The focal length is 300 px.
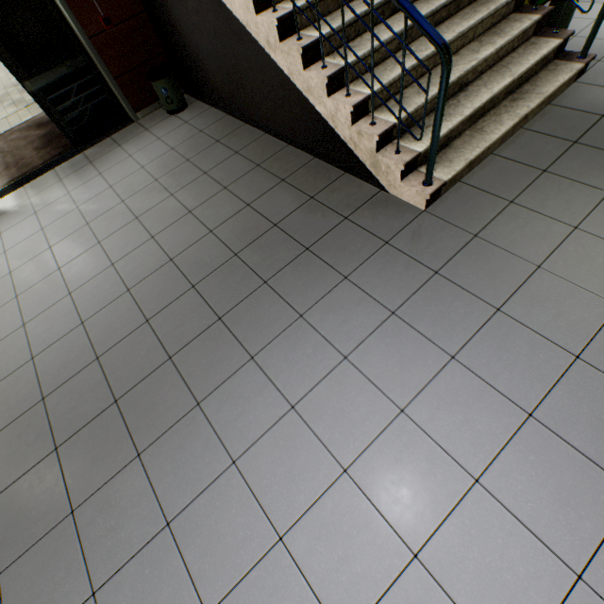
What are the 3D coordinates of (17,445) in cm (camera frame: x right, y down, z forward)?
(-218, 110, 231)

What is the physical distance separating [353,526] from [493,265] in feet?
6.63

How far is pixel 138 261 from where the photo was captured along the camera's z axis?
125 inches

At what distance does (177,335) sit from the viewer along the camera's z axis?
256 cm

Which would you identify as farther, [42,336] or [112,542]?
[42,336]

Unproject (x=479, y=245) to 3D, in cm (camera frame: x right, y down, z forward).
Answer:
(143, -45, 243)

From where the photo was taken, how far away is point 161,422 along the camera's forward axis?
85.7 inches

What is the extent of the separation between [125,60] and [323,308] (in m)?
5.18

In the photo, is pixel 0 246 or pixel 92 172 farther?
pixel 92 172

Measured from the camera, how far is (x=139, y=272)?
309cm

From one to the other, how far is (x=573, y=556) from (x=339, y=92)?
3.53 meters

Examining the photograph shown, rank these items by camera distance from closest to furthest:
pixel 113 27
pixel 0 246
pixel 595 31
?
pixel 595 31 < pixel 0 246 < pixel 113 27

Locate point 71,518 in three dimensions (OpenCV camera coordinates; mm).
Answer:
(-1494, 1402, 1955)

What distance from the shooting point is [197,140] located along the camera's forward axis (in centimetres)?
433

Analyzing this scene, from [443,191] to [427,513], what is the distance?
252 centimetres

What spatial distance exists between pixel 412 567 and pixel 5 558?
97.6 inches

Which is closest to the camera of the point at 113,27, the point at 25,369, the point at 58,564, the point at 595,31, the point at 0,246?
the point at 58,564

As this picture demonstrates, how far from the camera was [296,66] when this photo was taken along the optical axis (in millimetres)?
2807

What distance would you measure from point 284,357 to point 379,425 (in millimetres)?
803

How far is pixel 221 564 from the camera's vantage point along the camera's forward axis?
5.48 ft

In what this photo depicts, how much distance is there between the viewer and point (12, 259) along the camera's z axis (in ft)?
12.1

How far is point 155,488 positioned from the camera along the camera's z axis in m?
1.95
